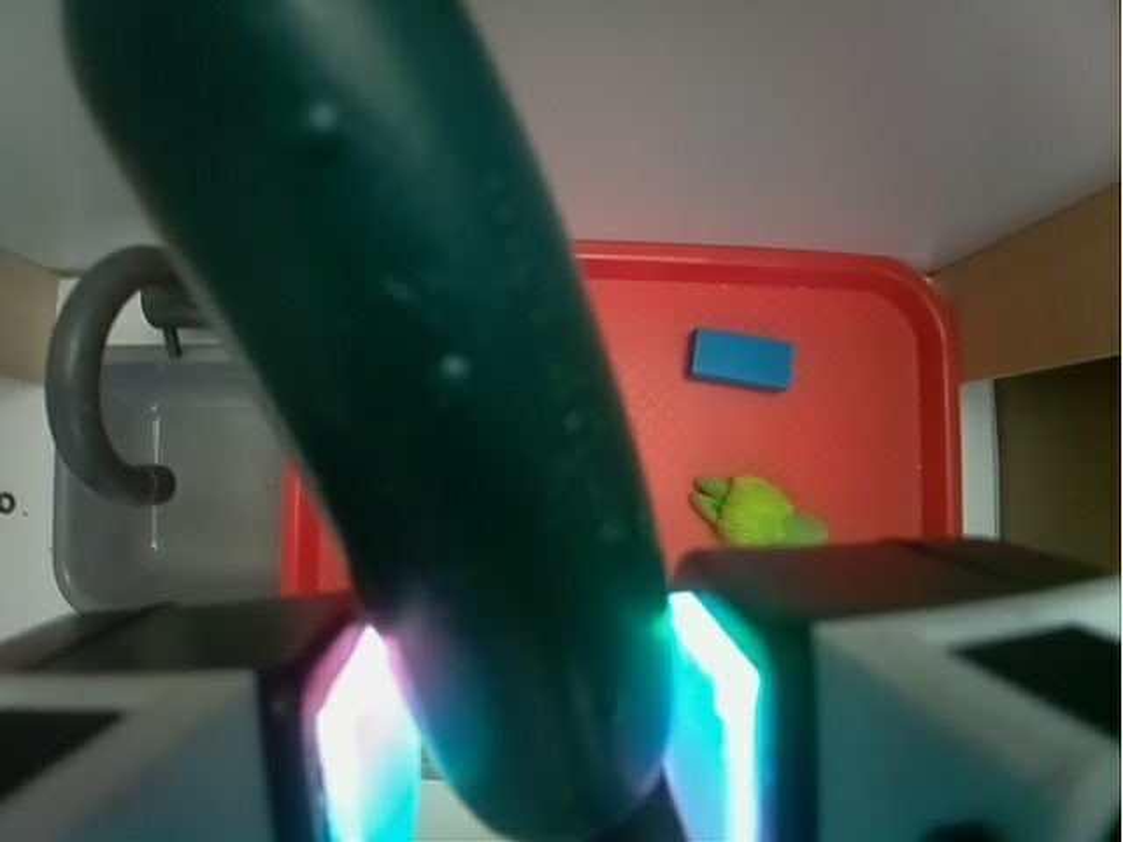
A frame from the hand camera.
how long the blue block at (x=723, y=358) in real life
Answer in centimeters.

6.0 cm

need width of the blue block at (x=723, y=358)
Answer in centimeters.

2.9 cm

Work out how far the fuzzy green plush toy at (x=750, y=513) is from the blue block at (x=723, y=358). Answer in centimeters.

9.1 cm

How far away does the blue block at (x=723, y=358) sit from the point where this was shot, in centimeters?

33.9 cm

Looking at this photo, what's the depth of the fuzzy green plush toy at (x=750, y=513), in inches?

12.4 in

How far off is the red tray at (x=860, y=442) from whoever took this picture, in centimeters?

34.8 cm

